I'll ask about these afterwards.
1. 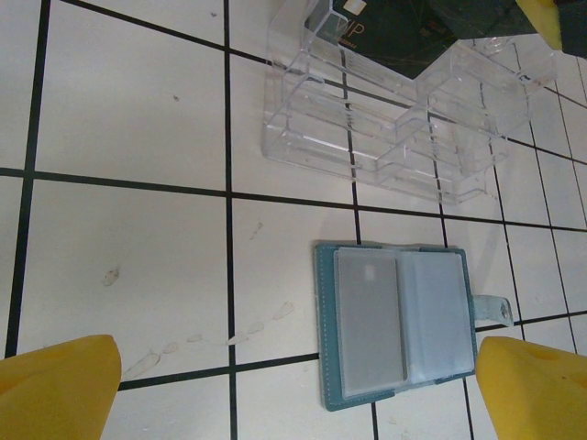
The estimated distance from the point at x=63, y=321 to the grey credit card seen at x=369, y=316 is 0.18 m.
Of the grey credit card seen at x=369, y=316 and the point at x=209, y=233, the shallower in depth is the point at x=209, y=233.
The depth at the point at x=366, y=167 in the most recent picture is 0.28 m.
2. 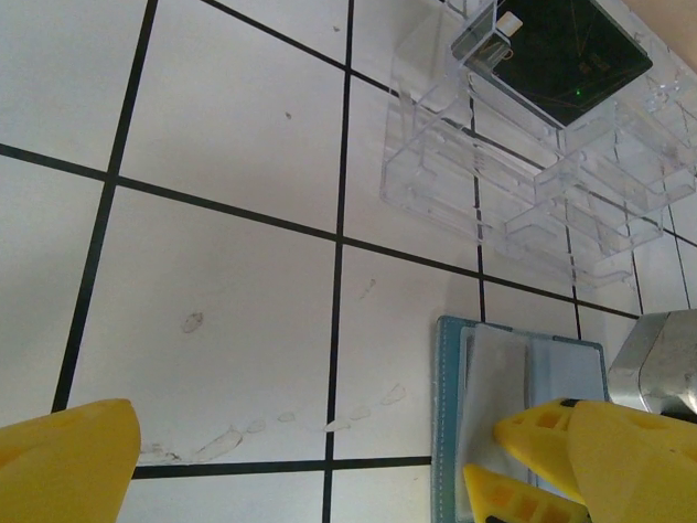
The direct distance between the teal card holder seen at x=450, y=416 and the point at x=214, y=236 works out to 0.14 m.
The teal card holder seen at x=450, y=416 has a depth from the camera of 0.22 m.
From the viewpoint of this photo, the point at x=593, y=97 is 0.24 m away.
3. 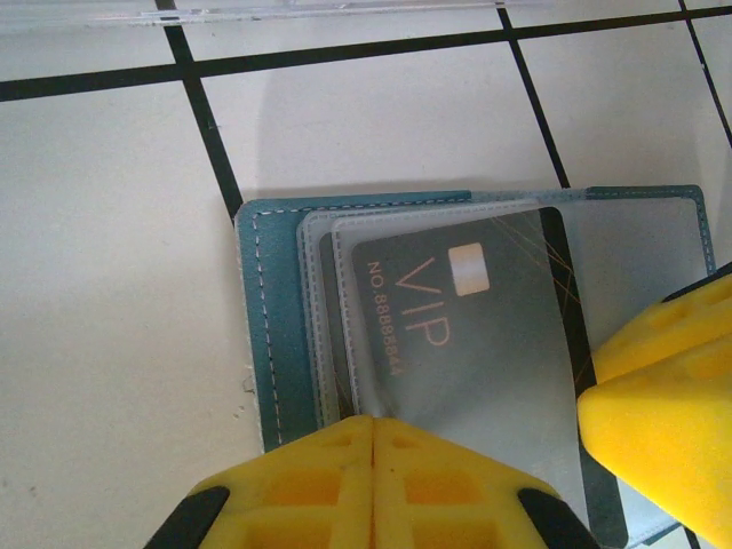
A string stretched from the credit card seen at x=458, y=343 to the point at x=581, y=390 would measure 0.04 m.
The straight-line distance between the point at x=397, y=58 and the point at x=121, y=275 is 0.09 m.
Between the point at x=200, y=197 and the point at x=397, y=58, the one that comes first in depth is the point at x=200, y=197.
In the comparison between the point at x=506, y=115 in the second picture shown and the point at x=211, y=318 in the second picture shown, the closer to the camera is the point at x=211, y=318 in the second picture shown.
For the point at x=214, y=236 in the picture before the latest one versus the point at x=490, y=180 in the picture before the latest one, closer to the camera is the point at x=214, y=236 in the picture before the latest one.
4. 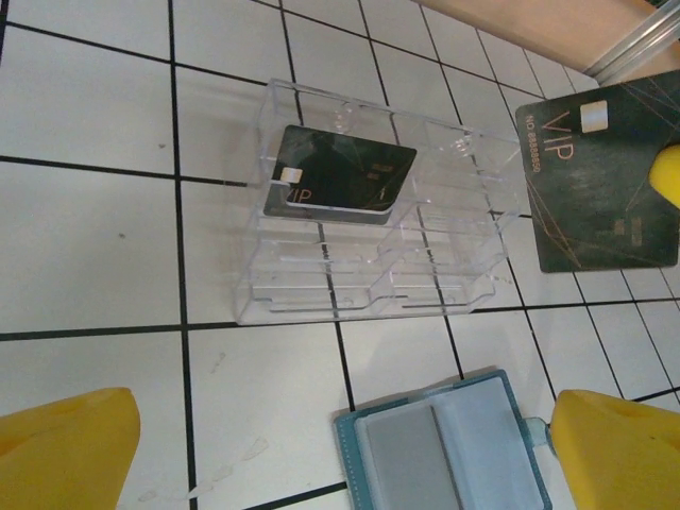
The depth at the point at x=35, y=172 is 0.23 m.
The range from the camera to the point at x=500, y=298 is 0.38 m.
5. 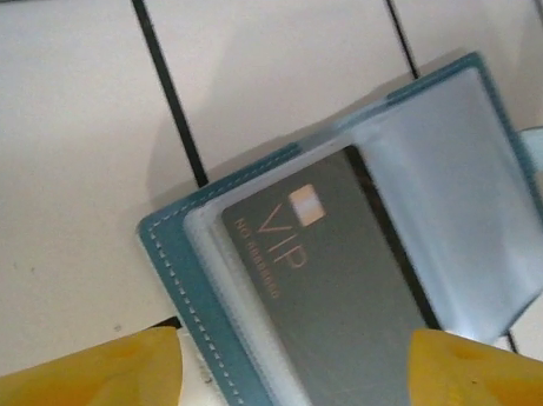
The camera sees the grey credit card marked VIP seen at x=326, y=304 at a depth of 0.14 m.
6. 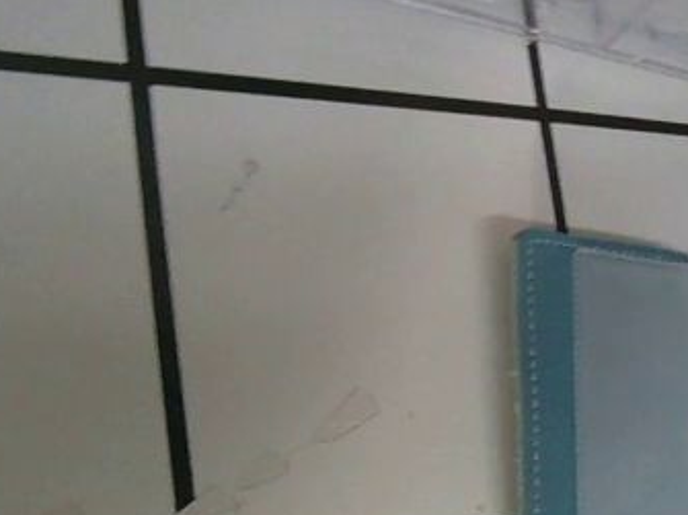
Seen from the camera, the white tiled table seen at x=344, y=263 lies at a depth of 0.18 m.
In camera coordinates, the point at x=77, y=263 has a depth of 0.15 m.
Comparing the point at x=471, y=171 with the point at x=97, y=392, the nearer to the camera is the point at x=97, y=392.
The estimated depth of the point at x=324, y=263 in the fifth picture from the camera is 0.14 m.
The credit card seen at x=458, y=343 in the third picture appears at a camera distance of 0.10 m.
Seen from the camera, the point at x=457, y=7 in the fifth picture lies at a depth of 0.20 m.
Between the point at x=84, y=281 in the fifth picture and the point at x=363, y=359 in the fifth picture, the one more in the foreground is the point at x=84, y=281 in the fifth picture.
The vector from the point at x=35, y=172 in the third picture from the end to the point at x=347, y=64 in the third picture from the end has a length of 0.29 m.
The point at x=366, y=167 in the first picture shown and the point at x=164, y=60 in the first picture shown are 0.16 m apart.
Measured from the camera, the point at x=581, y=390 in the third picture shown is 0.11 m away.
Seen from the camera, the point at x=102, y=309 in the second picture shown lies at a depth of 0.15 m.
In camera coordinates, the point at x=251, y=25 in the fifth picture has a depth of 0.16 m.
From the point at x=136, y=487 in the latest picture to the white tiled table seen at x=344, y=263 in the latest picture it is 0.06 m.
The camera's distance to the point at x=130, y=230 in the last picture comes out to 0.16 m.
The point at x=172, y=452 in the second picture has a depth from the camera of 0.15 m.
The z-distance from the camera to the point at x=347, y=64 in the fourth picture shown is 0.41 m.
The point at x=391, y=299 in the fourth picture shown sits 0.32 m from the camera.
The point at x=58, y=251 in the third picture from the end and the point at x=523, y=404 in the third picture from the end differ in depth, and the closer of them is the point at x=58, y=251 in the third picture from the end.
